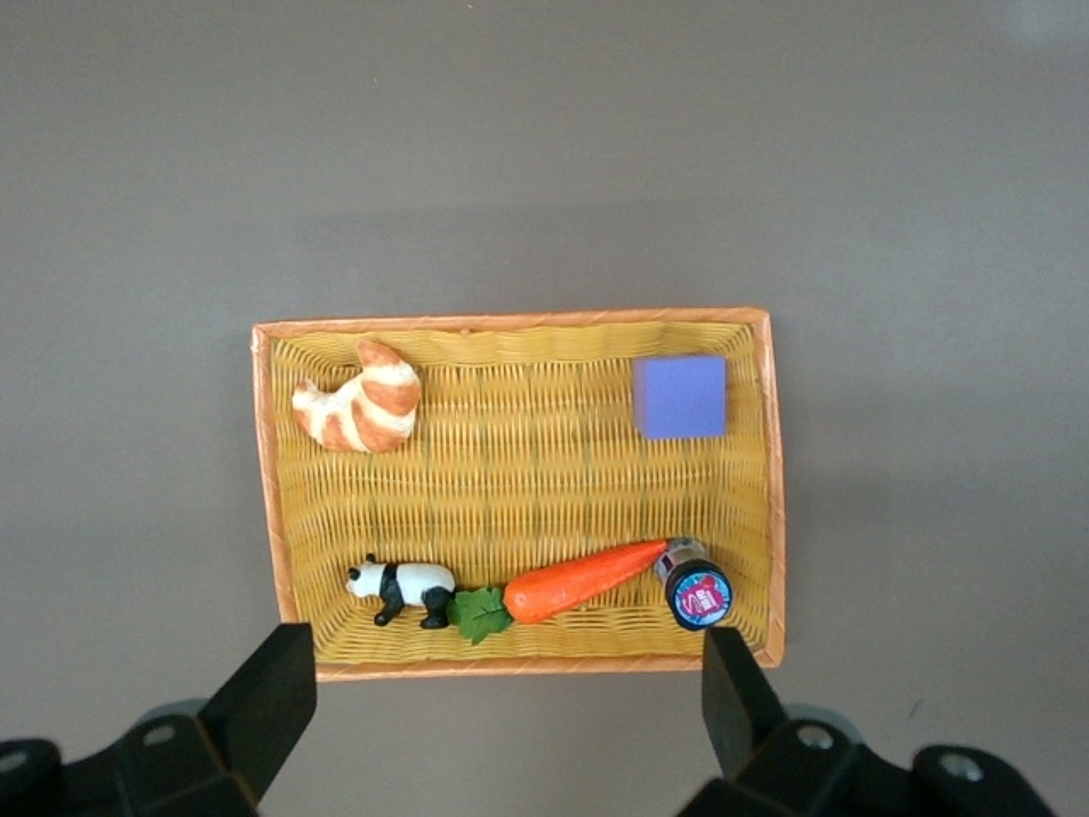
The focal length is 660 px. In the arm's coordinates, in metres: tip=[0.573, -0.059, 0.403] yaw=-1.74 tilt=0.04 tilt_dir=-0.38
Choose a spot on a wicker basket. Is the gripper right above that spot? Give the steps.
Wicker basket: pixel (528, 468)
Where the gripper would land: (535, 464)
Error right in the picture ≈ -0.006 m
Error up in the picture ≈ -0.003 m
Picture right, in the arm's axes = (cos(yaw), sin(yaw)) = (cos(-1.74), sin(-1.74)) = (-0.168, -0.986)
Picture up, in the arm's axes = (-sin(yaw), cos(yaw)) = (0.986, -0.168)
Move = error right * picture right + error up * picture up = -0.006 * (-0.168, -0.986) + (-0.003) * (0.986, -0.168) = (-0.002, 0.006) m
Goal = tip + move = (0.573, -0.059) + (-0.002, 0.006) = (0.571, -0.053) m
Length of the move = sqrt((-0.002)^2 + 0.006^2) = 0.006 m
Lined up (within 0.02 m)? 0.006 < 0.02, so yes
